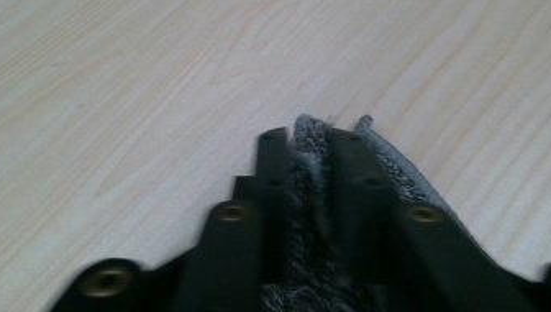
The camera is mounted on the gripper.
3D distance between the point at column 463, row 45 and the point at column 12, row 81: 231 millimetres.
farther object (the point at column 355, row 130 | the point at column 456, row 245): The point at column 355, row 130.
range to the point at column 212, row 53: 180 millimetres.
the point at column 463, row 45 distance from viewpoint: 166 millimetres.
the point at column 456, row 245–the point at column 212, row 53 distance: 149 millimetres.
measured depth of the point at column 202, row 74: 176 millimetres.
depth reading for the point at column 399, row 76: 165 millimetres.
the point at column 12, row 81 observed depth: 188 millimetres.
